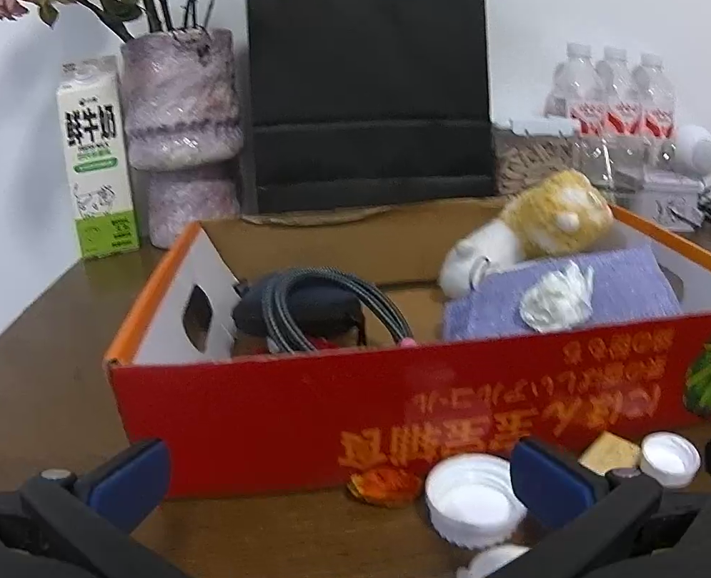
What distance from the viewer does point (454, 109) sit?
0.545 m

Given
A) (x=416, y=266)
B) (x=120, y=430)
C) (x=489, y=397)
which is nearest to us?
(x=489, y=397)

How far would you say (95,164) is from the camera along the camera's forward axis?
547 millimetres

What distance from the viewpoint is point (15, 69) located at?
22.86 inches

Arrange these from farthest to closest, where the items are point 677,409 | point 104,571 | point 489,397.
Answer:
point 677,409
point 489,397
point 104,571

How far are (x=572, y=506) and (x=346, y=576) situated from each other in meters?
0.110

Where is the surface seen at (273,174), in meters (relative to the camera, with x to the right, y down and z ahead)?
(-0.087, -0.123, 0.556)

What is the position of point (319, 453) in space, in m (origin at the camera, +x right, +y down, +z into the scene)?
(-0.014, 0.067, 0.211)

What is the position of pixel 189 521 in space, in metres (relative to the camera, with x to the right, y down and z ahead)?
(-0.071, 0.100, 0.207)

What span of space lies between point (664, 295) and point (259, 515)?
22.8cm

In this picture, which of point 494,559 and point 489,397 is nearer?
point 494,559

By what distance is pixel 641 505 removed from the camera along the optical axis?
0.079 meters

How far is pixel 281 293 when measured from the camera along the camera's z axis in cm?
26.1

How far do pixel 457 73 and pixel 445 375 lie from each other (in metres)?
0.426

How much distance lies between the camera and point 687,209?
58.2cm

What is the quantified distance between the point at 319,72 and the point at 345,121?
2.34 inches

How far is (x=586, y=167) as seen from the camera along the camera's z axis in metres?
0.576

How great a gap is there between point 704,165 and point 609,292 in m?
0.550

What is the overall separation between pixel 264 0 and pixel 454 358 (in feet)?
1.512

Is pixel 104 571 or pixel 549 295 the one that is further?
pixel 549 295

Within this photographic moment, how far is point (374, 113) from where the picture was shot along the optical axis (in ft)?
1.787

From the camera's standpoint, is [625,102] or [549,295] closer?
[549,295]

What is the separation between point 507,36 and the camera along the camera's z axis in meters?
0.627
